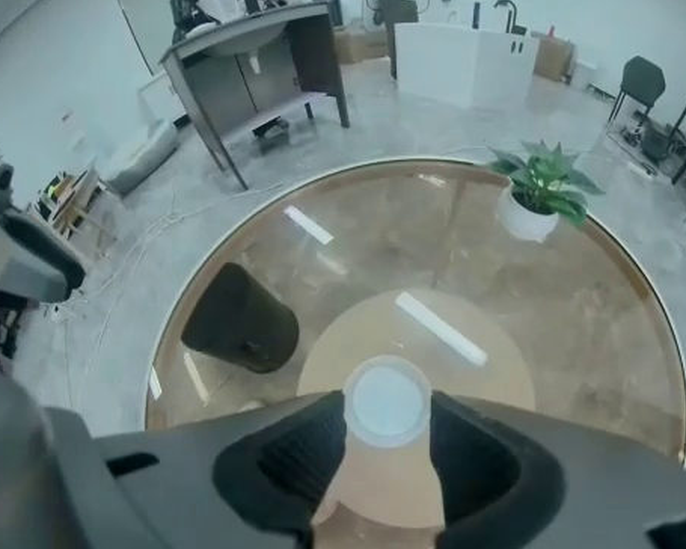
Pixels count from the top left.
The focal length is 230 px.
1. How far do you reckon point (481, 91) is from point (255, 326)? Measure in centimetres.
approx. 193.1cm
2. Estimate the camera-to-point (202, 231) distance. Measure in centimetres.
approx. 103.8cm
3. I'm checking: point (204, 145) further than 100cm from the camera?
yep
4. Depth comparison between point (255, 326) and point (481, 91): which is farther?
point (481, 91)
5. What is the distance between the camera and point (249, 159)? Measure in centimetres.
approx. 133.4cm
